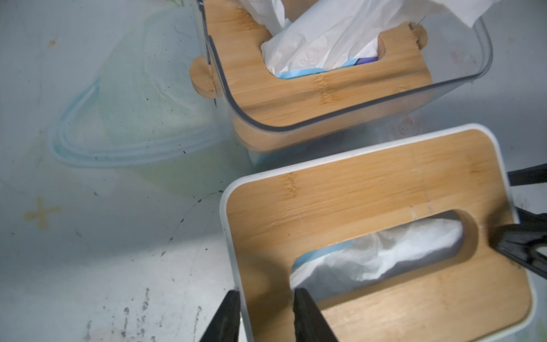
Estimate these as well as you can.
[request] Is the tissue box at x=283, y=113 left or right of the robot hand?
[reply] Should be right.
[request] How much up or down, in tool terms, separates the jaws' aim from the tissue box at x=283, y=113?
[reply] Offset is 2.7 inches up.
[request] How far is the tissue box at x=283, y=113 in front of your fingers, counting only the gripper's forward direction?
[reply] 2.7 inches forward.
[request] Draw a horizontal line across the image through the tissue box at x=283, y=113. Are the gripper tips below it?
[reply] Yes.
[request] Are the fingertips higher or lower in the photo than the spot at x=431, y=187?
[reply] In the photo, the fingertips appear lower than the spot at x=431, y=187.
